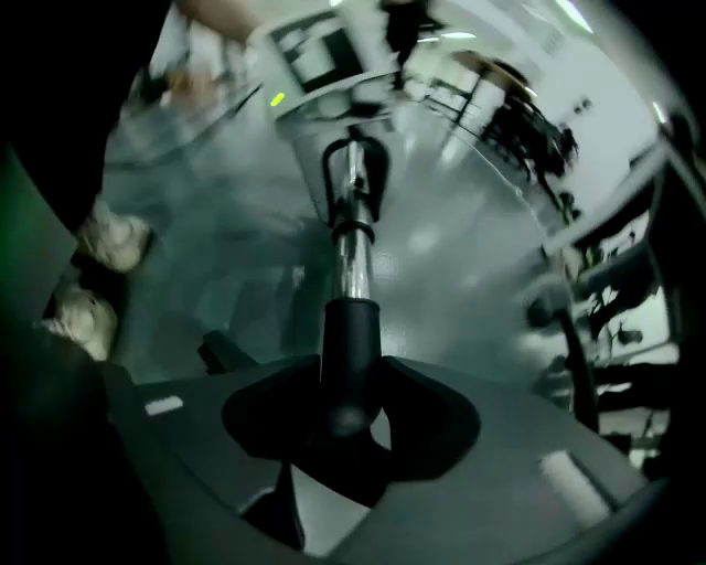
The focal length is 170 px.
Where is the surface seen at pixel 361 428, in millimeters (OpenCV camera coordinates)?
(4, 80, 71)

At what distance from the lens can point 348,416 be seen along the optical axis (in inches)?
2.84

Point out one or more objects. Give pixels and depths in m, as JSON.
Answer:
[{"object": "black nozzle", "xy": [350, 341], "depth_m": 0.087}]

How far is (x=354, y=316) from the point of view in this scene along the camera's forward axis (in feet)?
0.303

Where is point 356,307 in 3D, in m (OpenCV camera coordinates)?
(0.002, 0.016, 0.094)

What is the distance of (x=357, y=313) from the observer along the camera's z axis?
0.093m

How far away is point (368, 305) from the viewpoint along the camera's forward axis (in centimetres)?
9.6

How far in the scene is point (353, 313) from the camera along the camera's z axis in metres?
0.093

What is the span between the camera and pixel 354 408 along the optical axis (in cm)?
7.4

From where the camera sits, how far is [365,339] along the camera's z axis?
8.9 cm

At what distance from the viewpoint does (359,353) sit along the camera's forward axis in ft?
0.278
